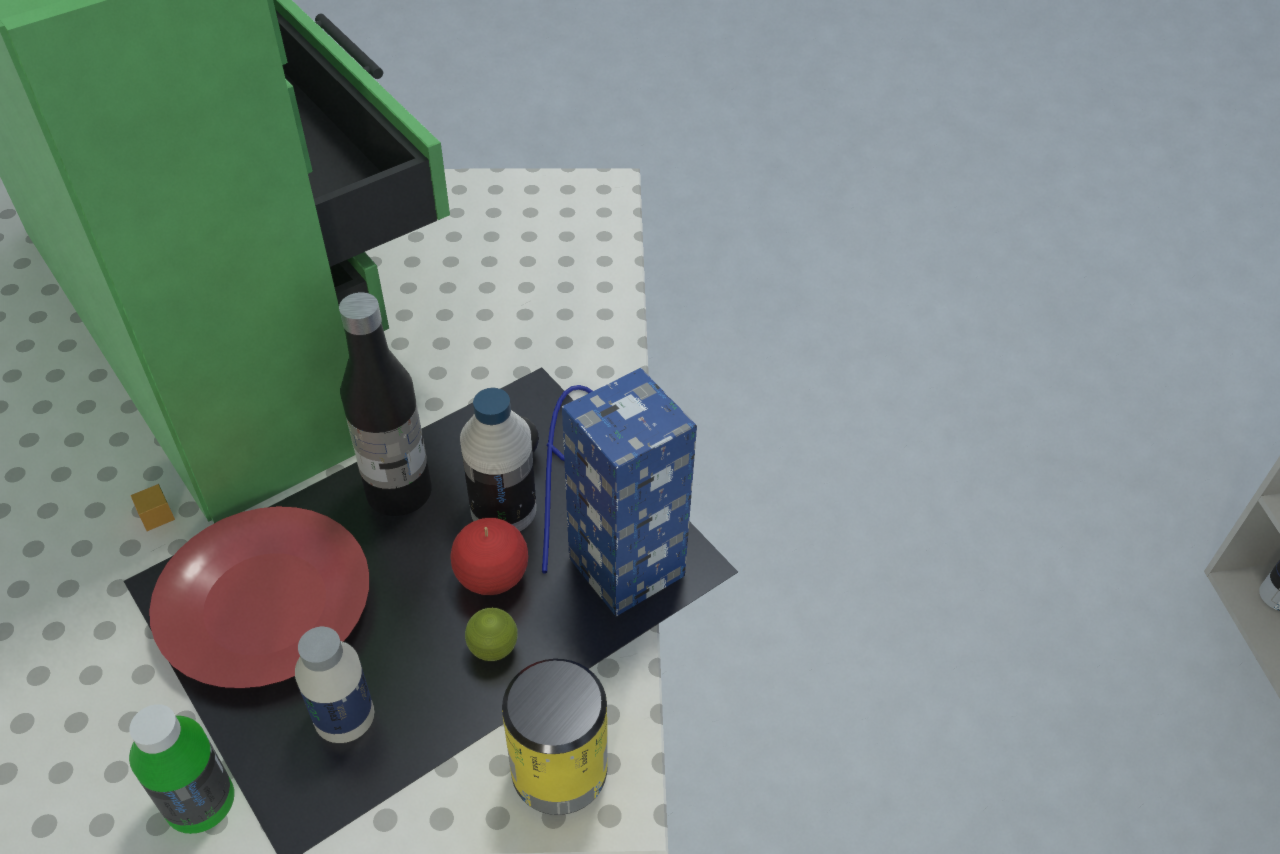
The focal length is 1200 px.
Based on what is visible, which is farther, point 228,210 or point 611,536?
point 611,536

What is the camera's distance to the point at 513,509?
1.05 metres

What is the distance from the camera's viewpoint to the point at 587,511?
961mm

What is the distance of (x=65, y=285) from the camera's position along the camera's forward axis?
1209mm

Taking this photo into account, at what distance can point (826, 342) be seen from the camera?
94.50 inches

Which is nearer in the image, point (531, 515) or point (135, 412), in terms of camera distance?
point (531, 515)

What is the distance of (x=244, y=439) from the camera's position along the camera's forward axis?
1030mm

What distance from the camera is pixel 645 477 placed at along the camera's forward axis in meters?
0.90

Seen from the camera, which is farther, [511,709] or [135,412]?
[135,412]

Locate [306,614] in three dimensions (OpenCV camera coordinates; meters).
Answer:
(-0.280, 0.158, 1.010)

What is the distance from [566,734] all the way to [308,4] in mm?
2855

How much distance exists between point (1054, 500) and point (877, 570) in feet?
1.22

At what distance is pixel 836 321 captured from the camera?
96.08 inches

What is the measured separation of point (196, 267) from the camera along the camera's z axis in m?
0.89

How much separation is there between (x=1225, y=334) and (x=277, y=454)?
2.05m

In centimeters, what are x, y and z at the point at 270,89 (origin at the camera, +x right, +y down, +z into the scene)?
(-25.7, -23.5, 83.6)

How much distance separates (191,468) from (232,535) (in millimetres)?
73

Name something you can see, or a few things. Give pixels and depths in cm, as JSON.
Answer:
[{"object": "ball", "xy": [491, 634], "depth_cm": 95.9}, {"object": "box", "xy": [628, 488], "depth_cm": 89.5}]
